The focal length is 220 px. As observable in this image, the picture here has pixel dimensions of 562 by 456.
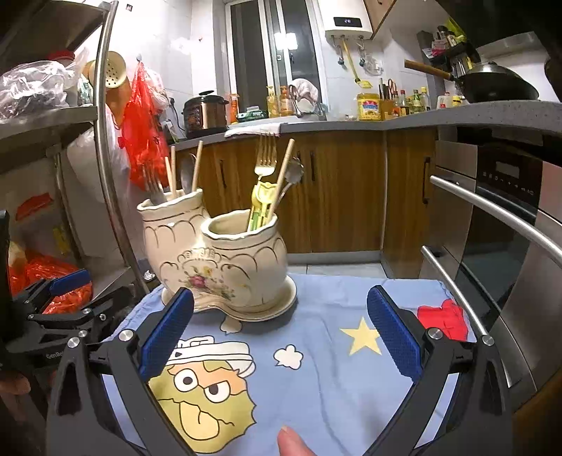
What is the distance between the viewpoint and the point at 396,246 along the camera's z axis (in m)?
0.89

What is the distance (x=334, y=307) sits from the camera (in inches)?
9.69

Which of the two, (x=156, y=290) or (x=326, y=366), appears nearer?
(x=326, y=366)

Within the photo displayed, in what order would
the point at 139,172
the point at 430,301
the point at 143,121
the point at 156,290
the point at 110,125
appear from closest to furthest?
the point at 430,301 → the point at 156,290 → the point at 110,125 → the point at 143,121 → the point at 139,172

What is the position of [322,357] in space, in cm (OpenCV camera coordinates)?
(4.4, 12.8, 18.6)

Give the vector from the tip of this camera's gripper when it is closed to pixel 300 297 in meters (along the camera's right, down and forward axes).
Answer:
(0.028, 0.052, 0.143)

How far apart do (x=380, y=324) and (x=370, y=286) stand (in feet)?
0.64

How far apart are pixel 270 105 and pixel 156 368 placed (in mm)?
1689

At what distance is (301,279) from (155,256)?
0.20 metres

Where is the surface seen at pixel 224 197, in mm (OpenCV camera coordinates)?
(-295, -178, 1152)

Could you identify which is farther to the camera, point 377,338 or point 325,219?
point 325,219

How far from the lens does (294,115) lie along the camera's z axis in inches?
56.89

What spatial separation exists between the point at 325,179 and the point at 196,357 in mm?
983

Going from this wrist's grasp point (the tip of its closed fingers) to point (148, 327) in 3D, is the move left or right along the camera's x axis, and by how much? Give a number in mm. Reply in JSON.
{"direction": "left", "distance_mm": 55}

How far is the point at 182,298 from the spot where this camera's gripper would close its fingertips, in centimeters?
5.8

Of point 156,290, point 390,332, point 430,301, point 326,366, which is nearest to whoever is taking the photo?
point 390,332

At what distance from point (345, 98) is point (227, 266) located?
1547mm

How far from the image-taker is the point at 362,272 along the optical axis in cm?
113.1

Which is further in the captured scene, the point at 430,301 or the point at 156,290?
the point at 156,290

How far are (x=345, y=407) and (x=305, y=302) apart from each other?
145mm

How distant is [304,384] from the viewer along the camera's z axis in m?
0.16

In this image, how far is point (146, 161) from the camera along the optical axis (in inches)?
32.15

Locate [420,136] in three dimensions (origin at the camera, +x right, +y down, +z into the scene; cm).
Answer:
(46.3, -30.4, 54.5)

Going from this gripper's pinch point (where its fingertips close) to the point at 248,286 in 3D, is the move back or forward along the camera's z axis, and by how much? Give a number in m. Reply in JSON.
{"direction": "forward", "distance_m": 0.077}

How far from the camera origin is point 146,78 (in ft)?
2.43

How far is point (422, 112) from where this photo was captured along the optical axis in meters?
0.46

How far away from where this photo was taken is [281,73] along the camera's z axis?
4.662 feet
